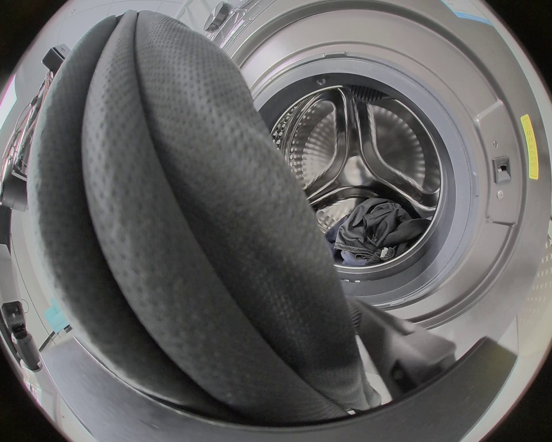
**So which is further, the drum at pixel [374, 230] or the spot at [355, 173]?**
The spot at [355, 173].

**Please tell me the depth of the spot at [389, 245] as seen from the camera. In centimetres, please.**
23.3 centimetres.

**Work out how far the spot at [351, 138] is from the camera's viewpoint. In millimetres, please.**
337 millimetres.

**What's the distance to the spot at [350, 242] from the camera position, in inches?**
12.5 inches.

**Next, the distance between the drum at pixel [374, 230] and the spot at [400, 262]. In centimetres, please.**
9.4 centimetres.

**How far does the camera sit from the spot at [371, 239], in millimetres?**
282 millimetres.

